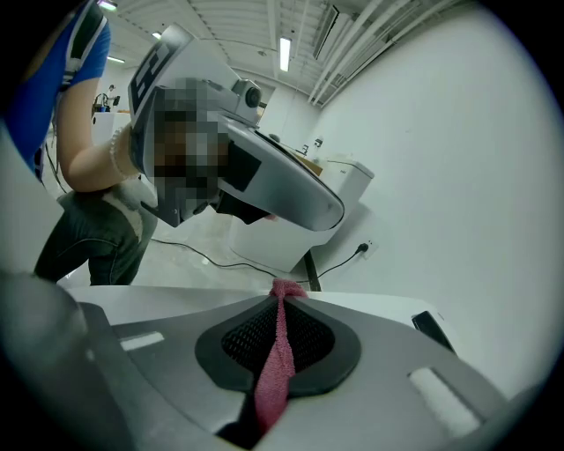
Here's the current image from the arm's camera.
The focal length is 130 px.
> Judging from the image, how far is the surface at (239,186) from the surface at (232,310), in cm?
7.4
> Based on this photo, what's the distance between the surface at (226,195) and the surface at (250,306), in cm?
11.2
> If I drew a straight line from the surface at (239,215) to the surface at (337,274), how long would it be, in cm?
65.5
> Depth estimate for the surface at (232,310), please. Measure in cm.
6.0
